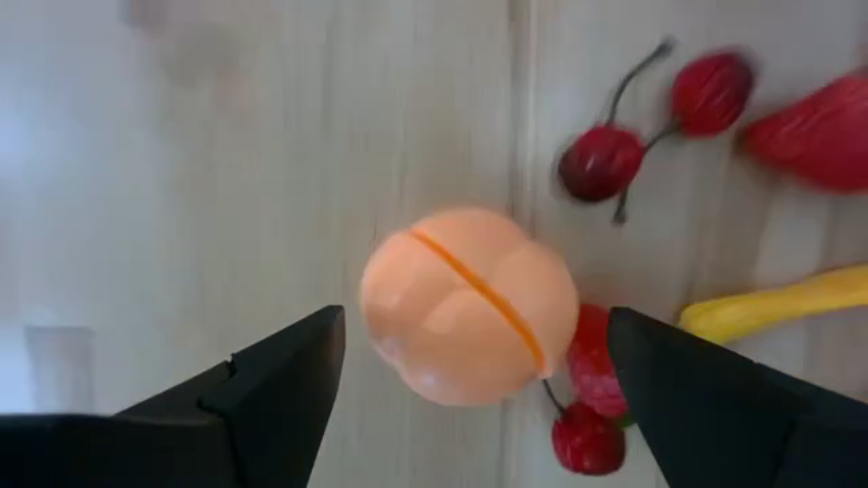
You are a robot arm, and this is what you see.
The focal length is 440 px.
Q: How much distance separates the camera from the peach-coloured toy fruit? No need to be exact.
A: Close to 4 in.
